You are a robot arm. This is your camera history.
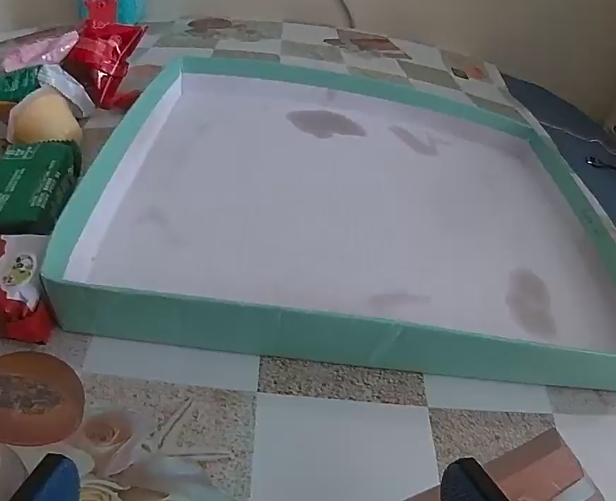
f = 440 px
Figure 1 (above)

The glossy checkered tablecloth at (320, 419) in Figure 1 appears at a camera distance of 146 millimetres.
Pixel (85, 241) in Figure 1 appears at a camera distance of 177 millimetres.
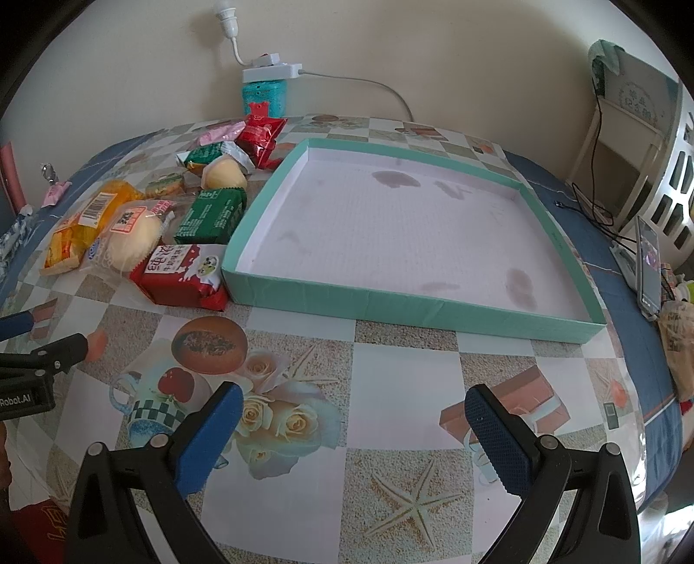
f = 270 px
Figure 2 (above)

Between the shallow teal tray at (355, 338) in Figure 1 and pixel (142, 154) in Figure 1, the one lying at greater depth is pixel (142, 154) in Figure 1.
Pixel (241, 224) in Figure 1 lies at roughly 212 millimetres from the camera.
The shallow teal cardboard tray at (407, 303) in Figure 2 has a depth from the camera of 152 millimetres.
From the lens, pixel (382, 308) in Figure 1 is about 190 millimetres away.
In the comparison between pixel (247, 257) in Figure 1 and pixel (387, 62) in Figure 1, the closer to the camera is pixel (247, 257) in Figure 1.
